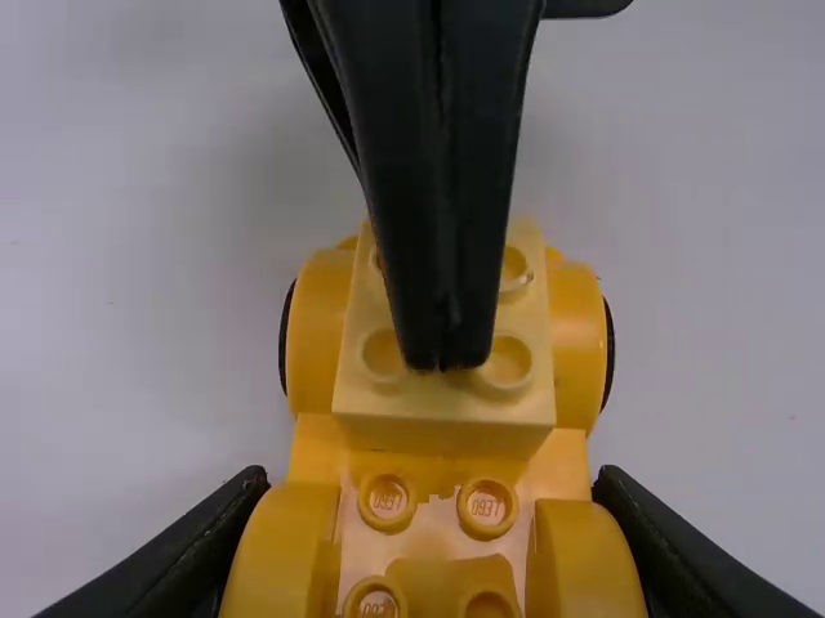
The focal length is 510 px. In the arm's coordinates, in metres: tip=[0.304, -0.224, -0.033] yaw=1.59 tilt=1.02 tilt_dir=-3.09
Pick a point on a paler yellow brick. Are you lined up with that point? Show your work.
Paler yellow brick: pixel (445, 415)
Where the gripper would land if lowered vertically: (426, 496)
Error right in the image ~ 0.004 m
Error up in the image ~ 0.005 m
Image right, in the arm's axes = (cos(yaw), sin(yaw)) = (cos(1.59), sin(1.59)) = (-0.019, 1.000)
Image up, in the arm's axes = (-sin(yaw), cos(yaw)) = (-1.000, -0.019)
Move = error right * image right + error up * image up = 0.004 * (-0.019, 1.000) + 0.005 * (-1.000, -0.019) = (-0.005, 0.004) m
Goal = tip + move = (0.304, -0.224) + (-0.005, 0.004) = (0.299, -0.220) m
Length of the move = sqrt((-0.005)**2 + 0.004**2) = 0.006 m
Lined up (within 0.02 m)? 0.006 < 0.02, so yes
